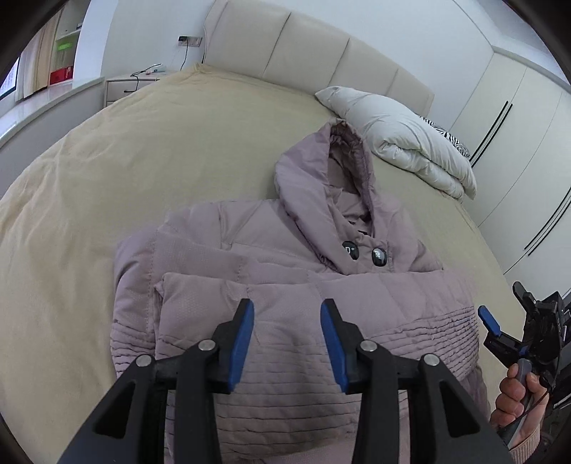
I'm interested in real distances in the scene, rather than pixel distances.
The straight-line distance between pixel (334, 247) and pixel (390, 242) is 12 cm.
The 3D distance between pixel (187, 197) and pixel (368, 159) comes to 32 cm.
The estimated depth of pixel (334, 247) from the camera is 24 cm.
Pixel (390, 242) has a depth from the camera of 30 cm.
Pixel (368, 159) lies at roughly 37 cm from the camera.
